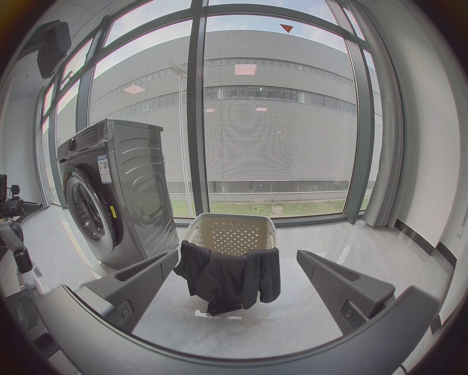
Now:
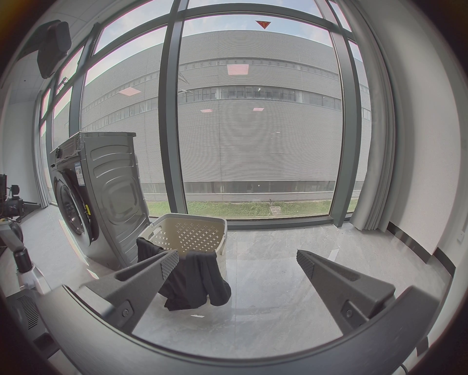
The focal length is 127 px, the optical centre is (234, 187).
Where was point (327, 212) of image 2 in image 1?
[340, 210]
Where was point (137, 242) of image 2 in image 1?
[182, 246]
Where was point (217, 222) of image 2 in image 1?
[259, 220]
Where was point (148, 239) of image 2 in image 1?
[190, 242]
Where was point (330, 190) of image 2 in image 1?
[345, 190]
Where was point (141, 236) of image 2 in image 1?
[185, 239]
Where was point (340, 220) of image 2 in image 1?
[354, 217]
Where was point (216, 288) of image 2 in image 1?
[273, 286]
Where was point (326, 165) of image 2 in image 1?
[342, 166]
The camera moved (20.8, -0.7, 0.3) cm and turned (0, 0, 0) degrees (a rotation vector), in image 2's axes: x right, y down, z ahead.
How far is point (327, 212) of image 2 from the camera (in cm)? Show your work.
In image 1: (340, 210)
Lens distortion: too large to triangulate
Depth ≈ 110.5 cm
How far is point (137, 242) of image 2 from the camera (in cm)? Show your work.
In image 1: (182, 246)
Lens distortion: too large to triangulate
Depth ≈ 41.8 cm
